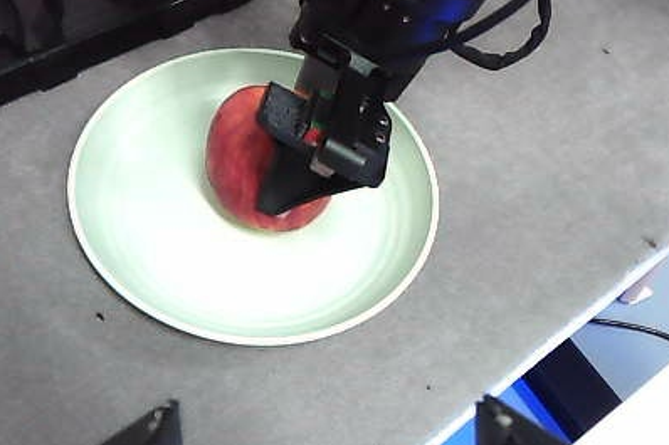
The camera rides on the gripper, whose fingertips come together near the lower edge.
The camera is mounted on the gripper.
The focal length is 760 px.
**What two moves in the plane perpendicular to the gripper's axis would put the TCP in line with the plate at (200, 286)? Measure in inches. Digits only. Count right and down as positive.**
(-3, 3)

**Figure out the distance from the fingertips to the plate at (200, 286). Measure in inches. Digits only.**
11

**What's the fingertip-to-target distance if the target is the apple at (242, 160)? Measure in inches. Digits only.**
10

